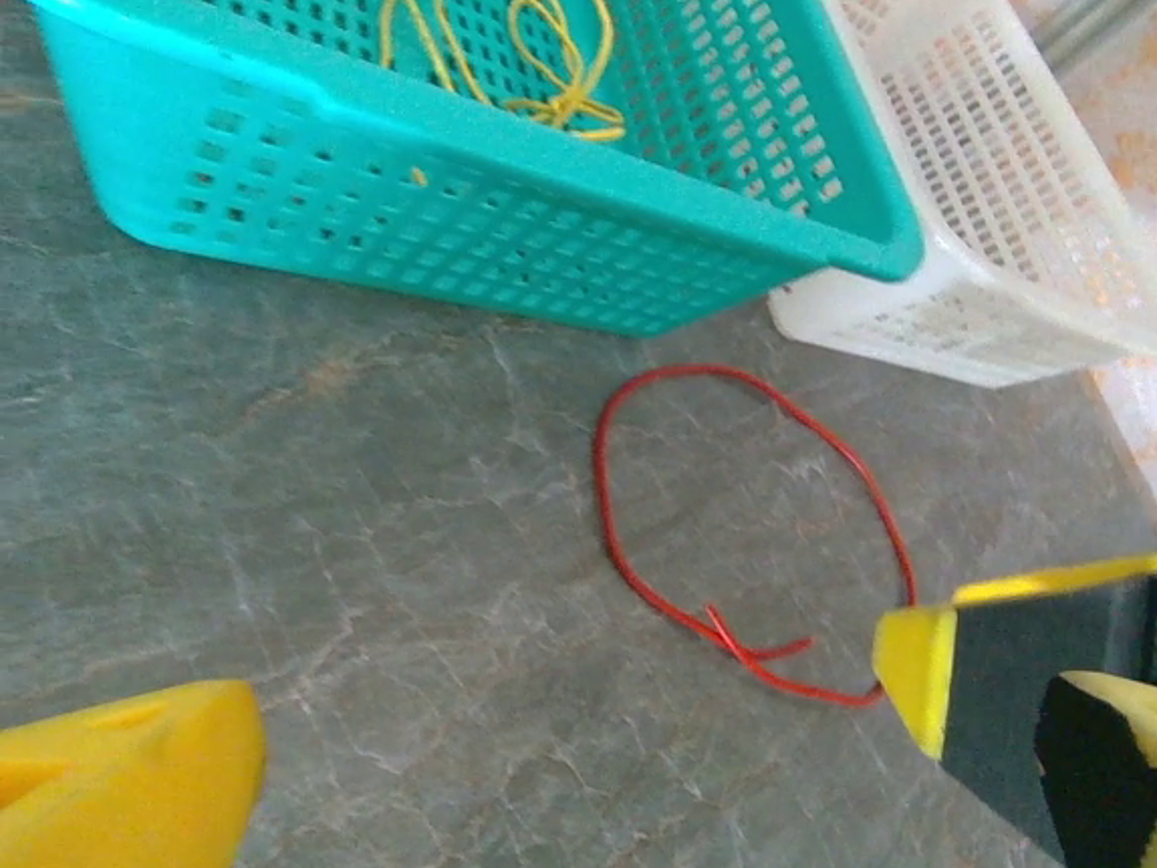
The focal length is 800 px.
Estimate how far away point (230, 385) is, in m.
0.216
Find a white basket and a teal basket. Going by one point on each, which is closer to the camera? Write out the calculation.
White basket: pixel (1000, 297), depth ≈ 30.0 cm
Teal basket: pixel (248, 135), depth ≈ 16.7 cm
Compare the depths: 16.7 < 30.0
Answer: teal basket
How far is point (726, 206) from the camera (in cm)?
20.2
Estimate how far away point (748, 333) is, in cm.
37.0
